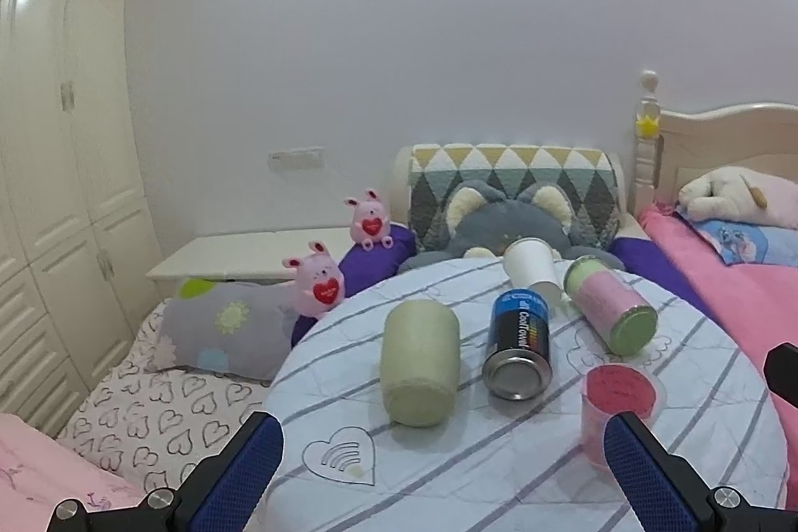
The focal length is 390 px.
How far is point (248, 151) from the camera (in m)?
1.370
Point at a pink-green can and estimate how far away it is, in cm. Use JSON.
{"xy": [611, 312], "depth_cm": 38.8}
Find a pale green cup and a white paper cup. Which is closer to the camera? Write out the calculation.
Pale green cup: at (419, 361), depth: about 32.6 cm
White paper cup: at (534, 264), depth: about 48.4 cm
Compare the depths: 32.6 < 48.4
Closer: pale green cup
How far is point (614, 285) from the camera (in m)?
0.411
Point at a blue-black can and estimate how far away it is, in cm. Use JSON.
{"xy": [518, 343], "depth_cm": 34.0}
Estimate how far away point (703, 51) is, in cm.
92.3
